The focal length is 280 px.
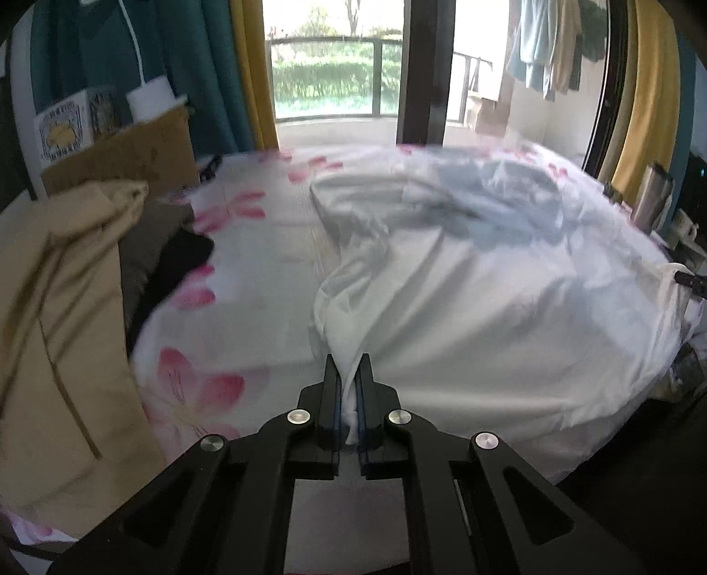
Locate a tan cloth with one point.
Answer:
[53,309]

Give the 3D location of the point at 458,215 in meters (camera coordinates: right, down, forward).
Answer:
(0.127, -0.087, 0.320)

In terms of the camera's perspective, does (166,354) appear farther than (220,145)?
No

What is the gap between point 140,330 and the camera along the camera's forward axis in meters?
0.190

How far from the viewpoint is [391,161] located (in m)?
0.473

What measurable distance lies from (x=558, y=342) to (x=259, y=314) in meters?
0.261

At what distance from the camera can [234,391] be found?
17.0cm

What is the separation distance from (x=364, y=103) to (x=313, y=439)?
84.24 inches

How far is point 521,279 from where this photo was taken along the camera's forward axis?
0.838 feet

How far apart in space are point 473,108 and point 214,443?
8.039ft

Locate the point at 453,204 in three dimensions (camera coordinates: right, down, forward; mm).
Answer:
(119, -98, 312)

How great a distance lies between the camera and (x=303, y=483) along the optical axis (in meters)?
0.132

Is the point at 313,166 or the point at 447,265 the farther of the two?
the point at 313,166

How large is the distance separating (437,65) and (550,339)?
0.605 meters

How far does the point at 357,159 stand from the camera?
470 mm

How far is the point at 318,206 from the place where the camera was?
1.099 feet

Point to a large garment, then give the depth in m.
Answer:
[487, 300], 0.235 m

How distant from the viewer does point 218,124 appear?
1.345ft

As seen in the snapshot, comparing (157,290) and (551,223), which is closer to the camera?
(157,290)
